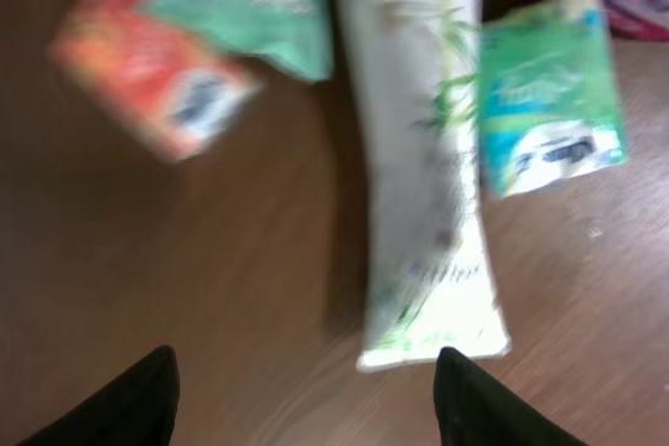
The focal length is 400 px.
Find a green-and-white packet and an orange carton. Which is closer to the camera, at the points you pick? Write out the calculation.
Green-and-white packet: pixel (546, 92), depth ≈ 16.6 cm
Orange carton: pixel (150, 74), depth ≈ 19.1 cm
Depths: 16.6 < 19.1
Closer to the camera: green-and-white packet
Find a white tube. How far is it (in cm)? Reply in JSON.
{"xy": [423, 186], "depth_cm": 19.6}
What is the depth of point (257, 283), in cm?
24.8
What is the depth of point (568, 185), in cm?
20.5
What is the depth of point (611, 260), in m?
0.21
